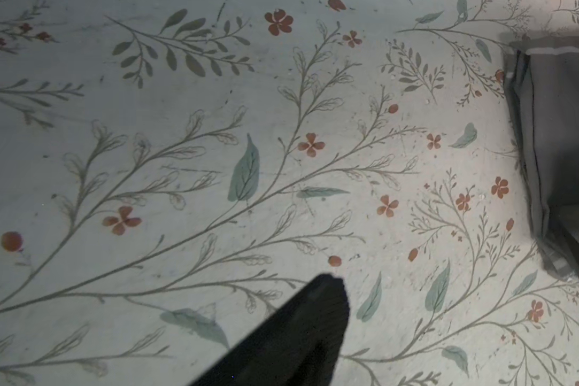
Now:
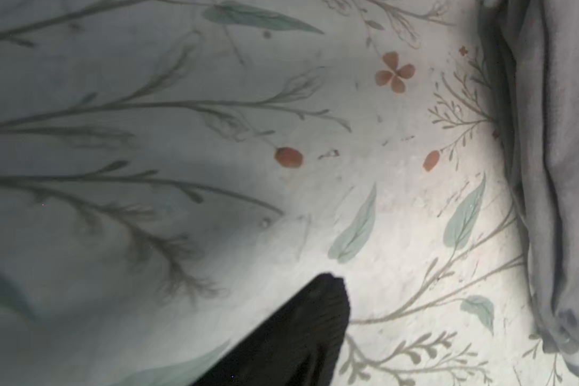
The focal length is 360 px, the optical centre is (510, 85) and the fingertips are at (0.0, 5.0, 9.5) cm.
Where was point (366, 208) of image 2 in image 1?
[376, 287]
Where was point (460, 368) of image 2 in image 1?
out of view
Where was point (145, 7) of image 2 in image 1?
[274, 197]
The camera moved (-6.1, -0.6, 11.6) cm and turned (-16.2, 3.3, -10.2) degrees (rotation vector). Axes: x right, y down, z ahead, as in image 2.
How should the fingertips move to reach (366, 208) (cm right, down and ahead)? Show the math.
Match in image 1: (376, 287)
Lens distortion: small, but non-square pixels can throw off triangulation
Depth by eye ~ 12.6 cm
Right of the camera ~ -5.0 cm
Down from the camera ~ 4.0 cm
Offset = (right, down, depth) - fingertips = (-5.0, 4.0, 12.6) - (0.0, 5.0, 9.5) = (-5.0, -1.0, 3.1) cm
Between the fingers? no
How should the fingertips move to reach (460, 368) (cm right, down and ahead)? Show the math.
Match in image 1: out of view, so can't triangulate
Depth by eye ~ 15.5 cm
Right of the camera ~ -2.2 cm
Down from the camera ~ 11.4 cm
Offset = (right, down, depth) - fingertips = (-2.2, 11.4, 15.5) - (0.0, 5.0, 9.5) = (-2.2, 6.4, 6.0) cm
Between the fingers? no
